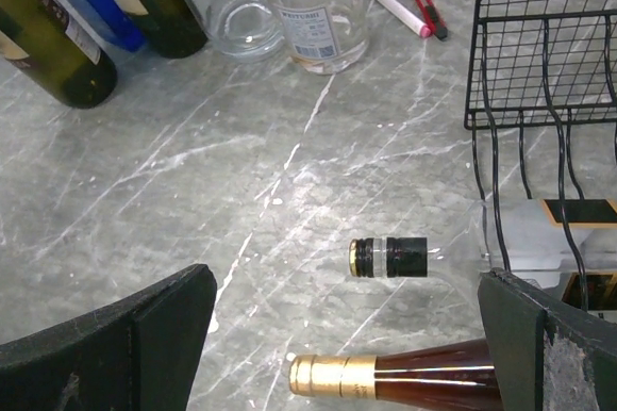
**Question:** Am I to the right of the dark bottle @ <435, 378>, meaning I should slide left?
**Answer:** no

**Question:** What's the sideways correction so the jaws line up with the gold cap @ <328, 377>, in mm?
**Answer:** left by 19 millimeters

**Question:** how far till the fingertips are even with the gold cap @ <328, 377>
Give it in mm.
**Answer:** 41 millimeters

